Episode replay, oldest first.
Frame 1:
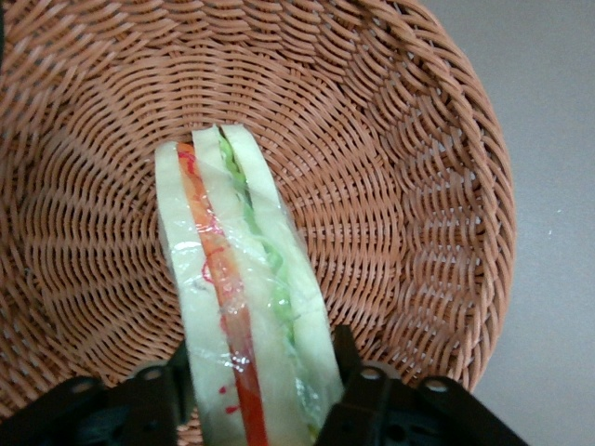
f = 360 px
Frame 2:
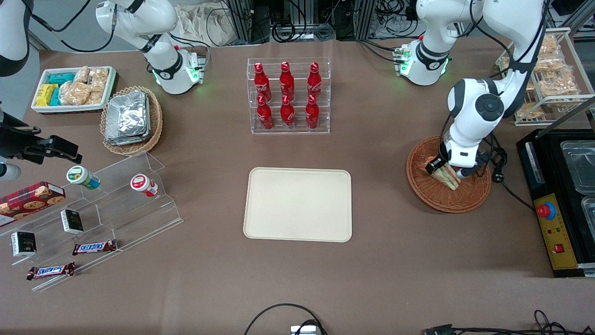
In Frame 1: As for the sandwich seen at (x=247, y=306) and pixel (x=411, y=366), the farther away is pixel (x=411, y=366).
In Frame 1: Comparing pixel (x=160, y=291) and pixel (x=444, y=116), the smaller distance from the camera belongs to pixel (x=444, y=116).
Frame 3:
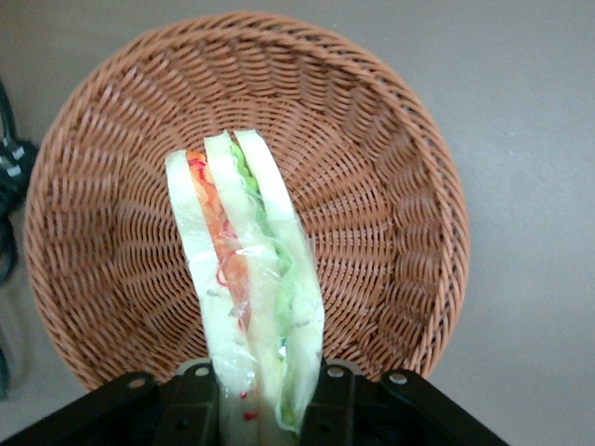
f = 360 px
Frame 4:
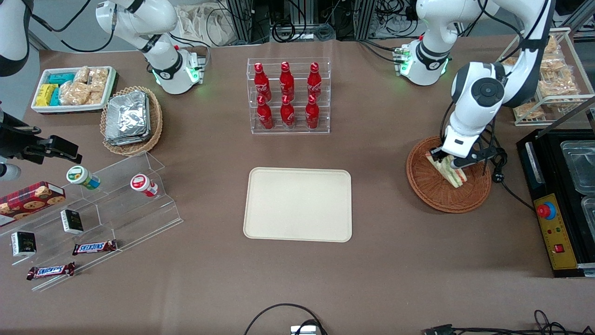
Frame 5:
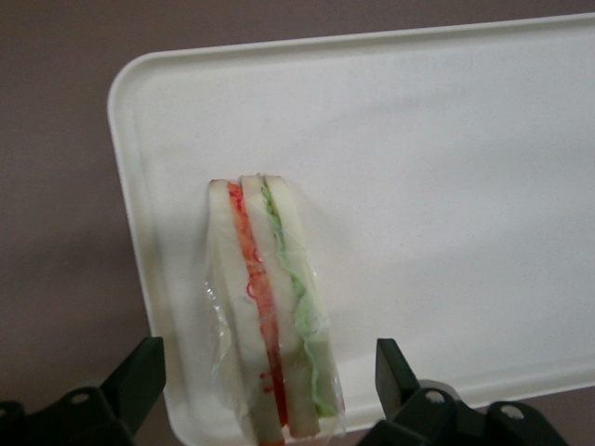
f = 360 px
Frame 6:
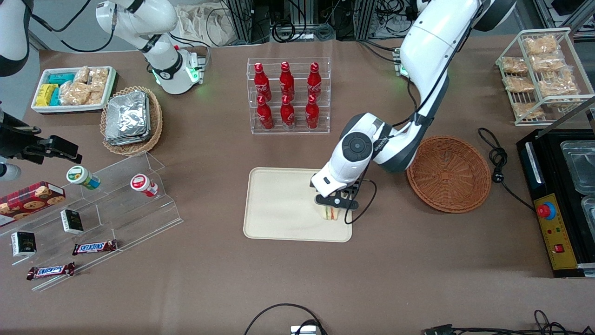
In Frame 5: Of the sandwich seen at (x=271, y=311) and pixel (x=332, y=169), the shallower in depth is the sandwich seen at (x=271, y=311).
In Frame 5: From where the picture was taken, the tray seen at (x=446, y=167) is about 24.6 centimetres away.
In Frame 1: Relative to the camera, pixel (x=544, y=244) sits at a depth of 22.4 centimetres.
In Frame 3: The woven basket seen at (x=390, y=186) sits 25.3 centimetres from the camera.
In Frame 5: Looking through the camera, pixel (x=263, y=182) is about 23.3 centimetres away.
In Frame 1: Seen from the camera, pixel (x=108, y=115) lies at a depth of 19.5 centimetres.
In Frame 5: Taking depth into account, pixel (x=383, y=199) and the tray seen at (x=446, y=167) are 4.9 centimetres apart.
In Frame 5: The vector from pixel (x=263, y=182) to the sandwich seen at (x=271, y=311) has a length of 9.2 centimetres.
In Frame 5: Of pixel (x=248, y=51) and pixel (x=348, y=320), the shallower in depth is pixel (x=248, y=51).
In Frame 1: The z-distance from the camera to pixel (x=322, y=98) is 19.5 centimetres.
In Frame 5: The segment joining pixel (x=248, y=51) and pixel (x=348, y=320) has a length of 18.8 centimetres.
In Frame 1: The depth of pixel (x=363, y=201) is 20.1 centimetres.
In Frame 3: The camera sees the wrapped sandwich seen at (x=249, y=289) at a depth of 13.2 centimetres.
